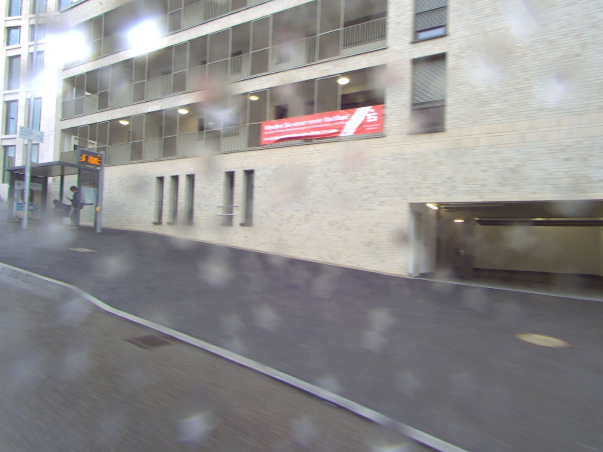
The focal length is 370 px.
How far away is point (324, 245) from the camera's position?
13232 millimetres

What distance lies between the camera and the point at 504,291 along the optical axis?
985cm

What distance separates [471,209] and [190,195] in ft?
40.2

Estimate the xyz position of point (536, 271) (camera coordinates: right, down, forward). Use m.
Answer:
(13.36, 2.49, 20.59)

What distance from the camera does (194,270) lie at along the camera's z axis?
31.5 ft

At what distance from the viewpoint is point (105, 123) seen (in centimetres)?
2030

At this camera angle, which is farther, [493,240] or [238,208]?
[493,240]

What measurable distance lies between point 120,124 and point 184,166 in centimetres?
713

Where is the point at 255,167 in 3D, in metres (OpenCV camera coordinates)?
(-1.81, -2.22, 14.96)

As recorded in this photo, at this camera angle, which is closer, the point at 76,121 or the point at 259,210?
the point at 259,210

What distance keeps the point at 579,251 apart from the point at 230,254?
18.8 m

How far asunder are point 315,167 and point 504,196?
6.28m

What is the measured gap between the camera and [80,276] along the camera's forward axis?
24.5 ft

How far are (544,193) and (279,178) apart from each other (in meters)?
8.71

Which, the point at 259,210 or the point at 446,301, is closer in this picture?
the point at 446,301

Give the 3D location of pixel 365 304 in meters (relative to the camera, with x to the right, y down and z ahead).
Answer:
(1.32, 1.55, 7.55)

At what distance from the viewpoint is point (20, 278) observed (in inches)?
286

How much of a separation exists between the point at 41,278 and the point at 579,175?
494 inches

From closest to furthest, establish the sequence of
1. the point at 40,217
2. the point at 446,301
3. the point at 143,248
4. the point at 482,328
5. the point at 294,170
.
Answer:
1. the point at 482,328
2. the point at 446,301
3. the point at 143,248
4. the point at 294,170
5. the point at 40,217

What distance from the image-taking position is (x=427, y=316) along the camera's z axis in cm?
692

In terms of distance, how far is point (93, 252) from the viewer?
11.0 meters

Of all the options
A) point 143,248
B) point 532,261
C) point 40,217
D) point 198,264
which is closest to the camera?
point 198,264

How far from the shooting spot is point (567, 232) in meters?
20.0
